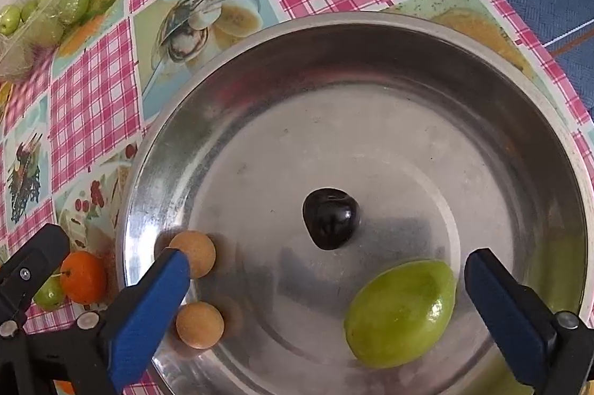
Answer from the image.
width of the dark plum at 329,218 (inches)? about 1.0 inches
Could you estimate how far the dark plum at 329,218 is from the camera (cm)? about 13.7 centimetres
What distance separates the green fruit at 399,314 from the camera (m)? about 0.112 metres
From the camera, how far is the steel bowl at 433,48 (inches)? about 5.6 inches
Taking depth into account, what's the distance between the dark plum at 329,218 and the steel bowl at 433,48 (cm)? about 9.2 centimetres
